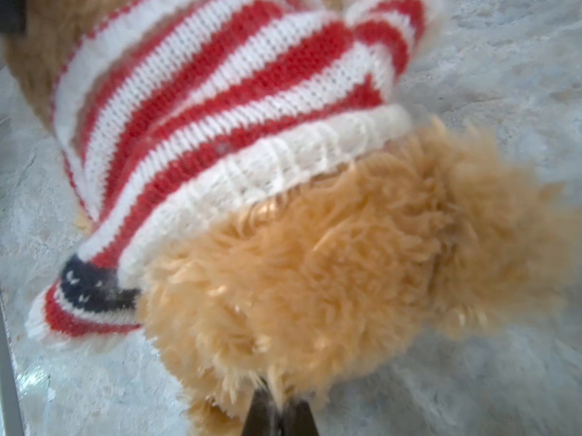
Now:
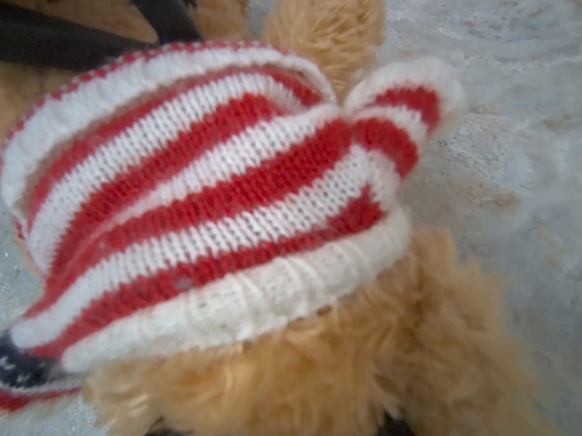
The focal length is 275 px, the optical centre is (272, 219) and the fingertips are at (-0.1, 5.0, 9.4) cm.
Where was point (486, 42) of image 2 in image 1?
[478, 31]
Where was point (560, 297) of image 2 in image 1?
out of view
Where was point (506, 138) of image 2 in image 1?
[512, 120]
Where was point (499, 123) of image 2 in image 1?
[503, 106]
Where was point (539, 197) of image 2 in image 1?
[557, 172]
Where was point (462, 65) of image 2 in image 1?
[455, 59]
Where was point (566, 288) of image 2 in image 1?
out of view
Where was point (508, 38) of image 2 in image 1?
[500, 21]
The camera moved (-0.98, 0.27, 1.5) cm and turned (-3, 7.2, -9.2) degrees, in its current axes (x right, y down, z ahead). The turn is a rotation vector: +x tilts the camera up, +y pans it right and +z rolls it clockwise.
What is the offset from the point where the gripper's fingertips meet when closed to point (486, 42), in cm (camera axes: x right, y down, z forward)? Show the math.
In image 1: (478, 31)
Lens distortion: small, but non-square pixels can throw off triangulation
Estimated depth ≈ 19.0 cm
Right of the camera ≈ 14.8 cm
Down from the camera ≈ -11.5 cm
From the fingertips = (right, down, depth) - fingertips = (14.8, -11.5, 19.0) - (-0.1, 5.0, 9.4) = (14.9, -16.5, 9.6) cm
Between the fingers? no
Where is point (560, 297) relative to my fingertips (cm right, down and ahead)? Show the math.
In image 1: out of view, so can't triangulate
Estimated depth ≈ 13.3 cm
Right of the camera ≈ 14.0 cm
Down from the camera ≈ 3.5 cm
From the fingertips = (right, down, depth) - fingertips = (14.0, 3.5, 13.3) - (-0.1, 5.0, 9.4) = (14.1, -1.5, 3.9) cm
Between the fingers? no
